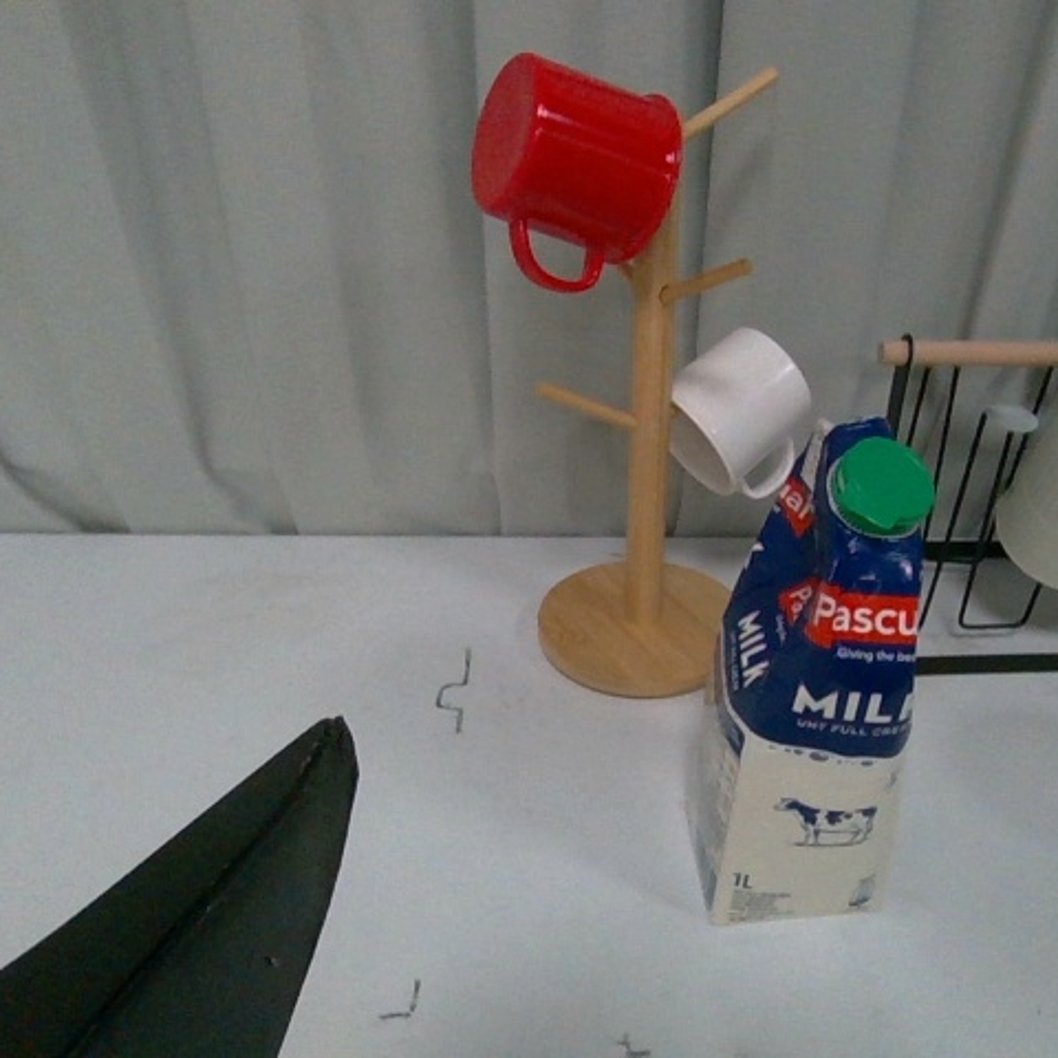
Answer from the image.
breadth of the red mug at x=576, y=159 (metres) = 0.08
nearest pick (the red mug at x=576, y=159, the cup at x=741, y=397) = red mug
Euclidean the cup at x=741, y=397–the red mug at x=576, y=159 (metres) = 0.16
